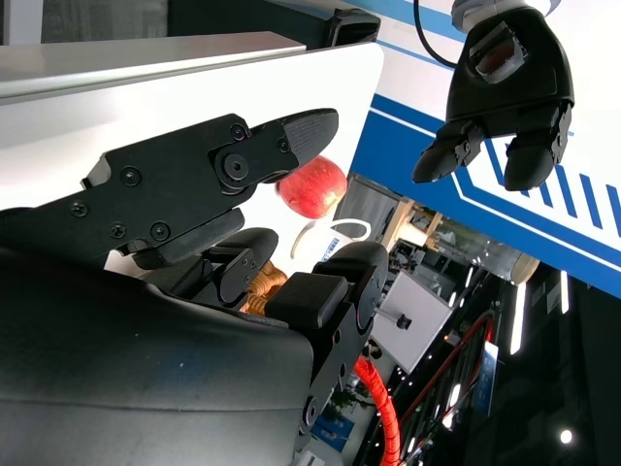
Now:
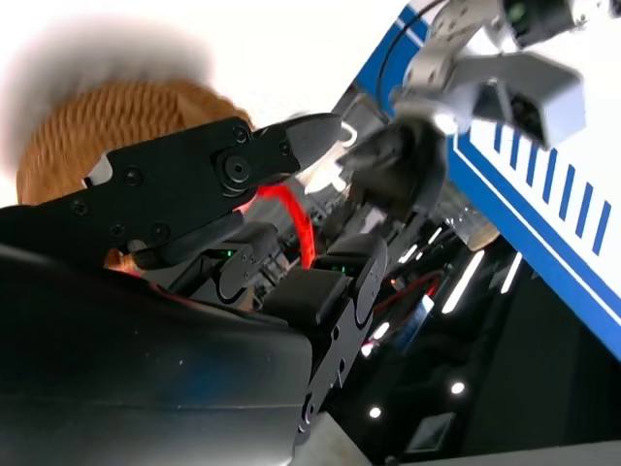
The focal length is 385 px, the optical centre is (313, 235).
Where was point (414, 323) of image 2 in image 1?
[487, 376]
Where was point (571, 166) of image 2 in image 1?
[582, 175]
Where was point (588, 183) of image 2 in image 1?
[608, 185]
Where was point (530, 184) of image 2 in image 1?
[550, 205]
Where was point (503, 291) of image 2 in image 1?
[564, 311]
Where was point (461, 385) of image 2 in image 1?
[568, 432]
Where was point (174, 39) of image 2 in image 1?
hidden
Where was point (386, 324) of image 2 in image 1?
[458, 386]
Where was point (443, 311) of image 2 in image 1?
[511, 352]
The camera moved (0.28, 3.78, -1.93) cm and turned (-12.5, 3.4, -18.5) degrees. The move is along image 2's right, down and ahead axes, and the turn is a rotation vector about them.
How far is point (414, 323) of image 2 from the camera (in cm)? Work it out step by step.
Same point in image 1: (487, 376)
Lens distortion: small
Corrected for the turn = (487, 376) rotated by (12.5, -3.4, 18.5) degrees = (414, 325)
Disparity in y = 325 - 323 = 2 px, too small to triangulate
Depth ≈ 411.1 cm
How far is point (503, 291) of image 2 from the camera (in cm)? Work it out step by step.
Same point in image 1: (564, 311)
Lens distortion: small
Corrected for the turn = (564, 311) rotated by (12.5, -3.4, 18.5) degrees = (503, 293)
Disparity in y = 293 - 291 = 2 px, too small to triangulate
Depth ≈ 369.1 cm
